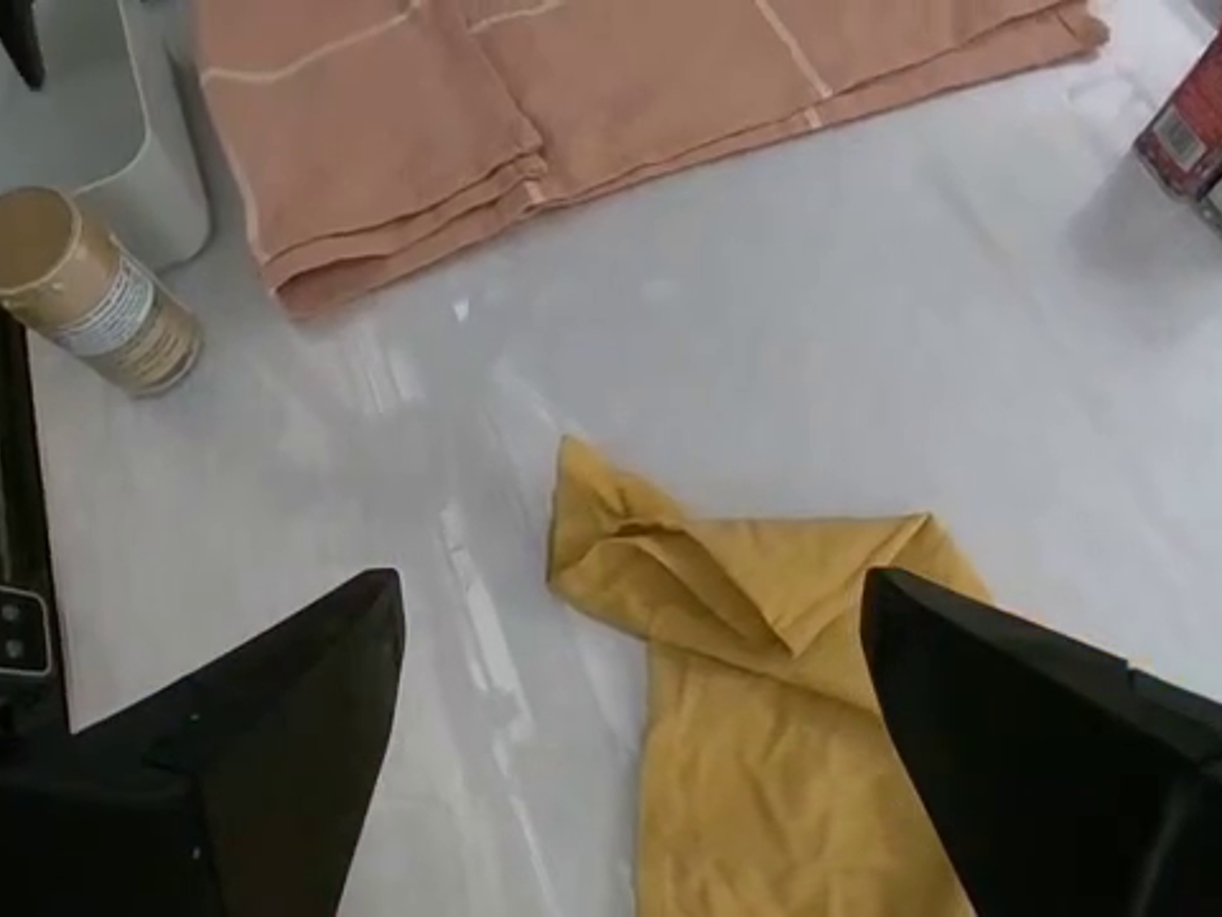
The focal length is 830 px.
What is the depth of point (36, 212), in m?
0.37
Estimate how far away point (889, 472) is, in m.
0.40
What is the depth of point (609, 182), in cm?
46.9
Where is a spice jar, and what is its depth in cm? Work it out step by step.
Location: (47, 263)
Opposite edges: (51, 337), (116, 246)
Size in the image = √((116 - 51)² + (337 - 246)²) = 112 px
Real size ≈ 5.3 cm
Depth = focal length · real size / size in the image = 830 · 5.3 / 112 = 39.3 cm
